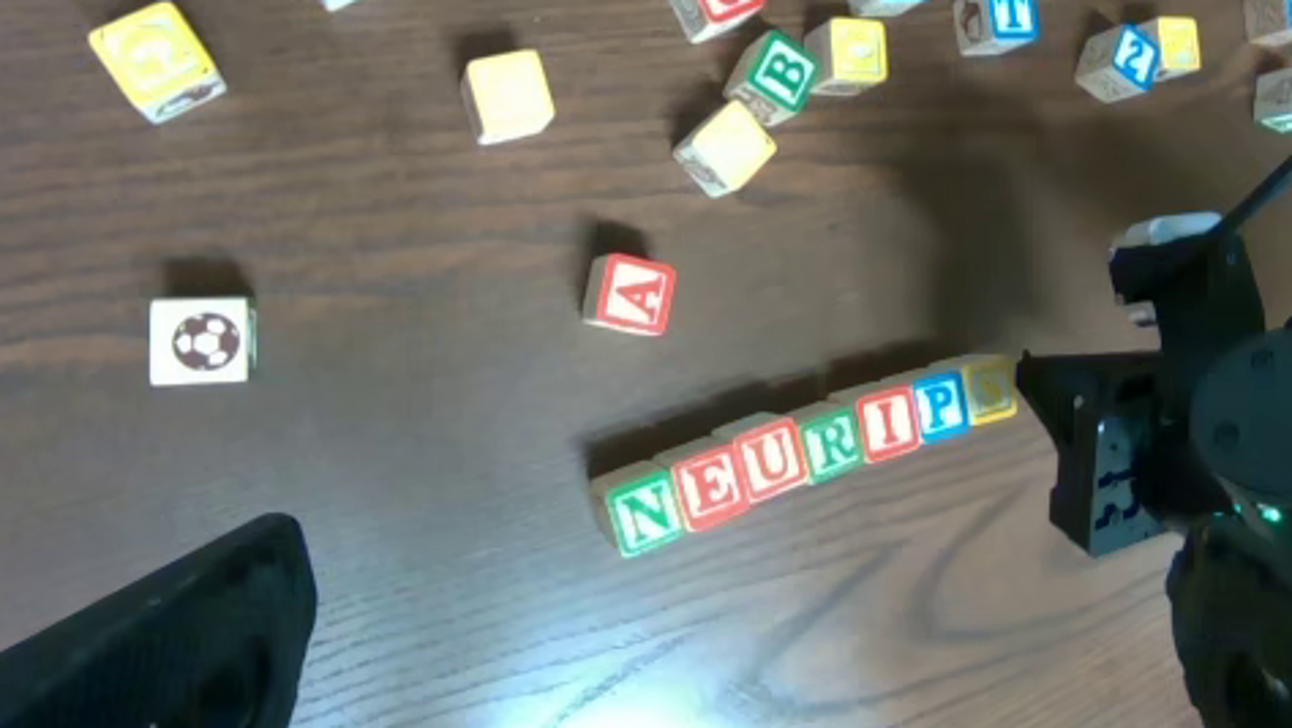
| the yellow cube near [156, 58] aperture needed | 3.0 cm |
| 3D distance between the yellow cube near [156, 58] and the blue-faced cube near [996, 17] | 37.7 cm |
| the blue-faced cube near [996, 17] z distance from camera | 46.0 cm |
